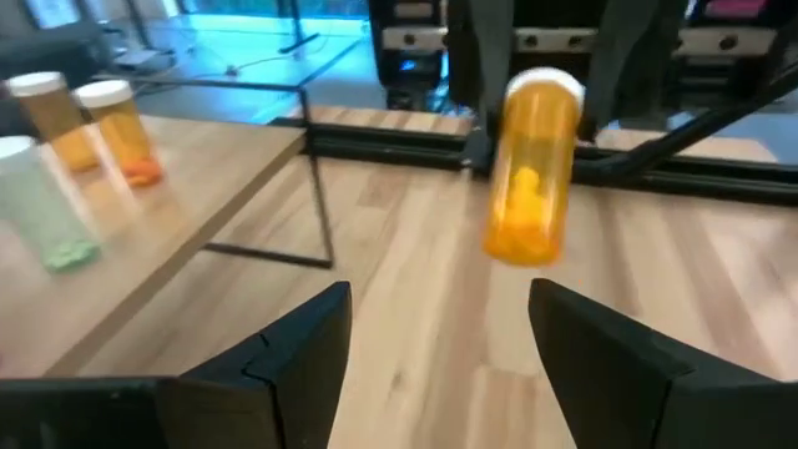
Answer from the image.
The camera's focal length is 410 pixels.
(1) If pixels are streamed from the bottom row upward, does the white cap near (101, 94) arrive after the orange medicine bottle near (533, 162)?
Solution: Yes.
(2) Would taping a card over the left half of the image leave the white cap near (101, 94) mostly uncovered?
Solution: No.
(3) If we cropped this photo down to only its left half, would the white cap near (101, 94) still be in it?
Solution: Yes.
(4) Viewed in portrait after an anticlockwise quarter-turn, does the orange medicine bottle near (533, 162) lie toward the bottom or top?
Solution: Top.
